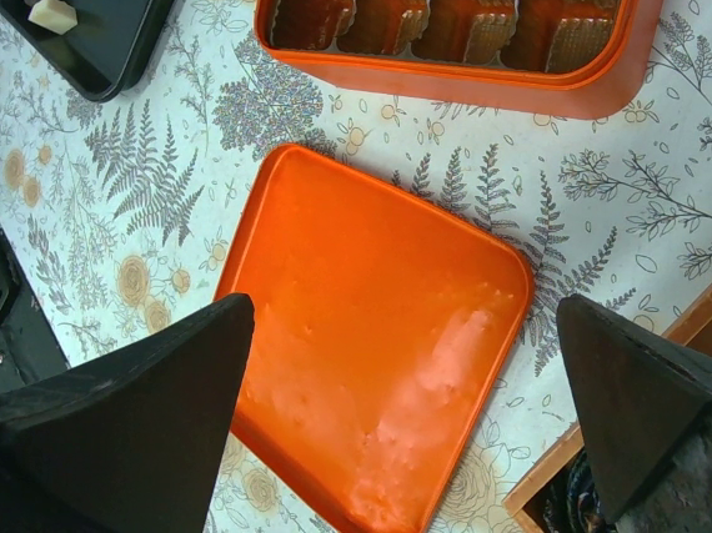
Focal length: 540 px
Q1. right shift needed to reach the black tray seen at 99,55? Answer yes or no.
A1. No

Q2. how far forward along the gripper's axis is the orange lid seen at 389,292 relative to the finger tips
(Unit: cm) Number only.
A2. 8.6

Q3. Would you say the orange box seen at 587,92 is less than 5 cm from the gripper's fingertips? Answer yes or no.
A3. No

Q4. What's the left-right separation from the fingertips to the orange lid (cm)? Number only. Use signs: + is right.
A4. -0.9

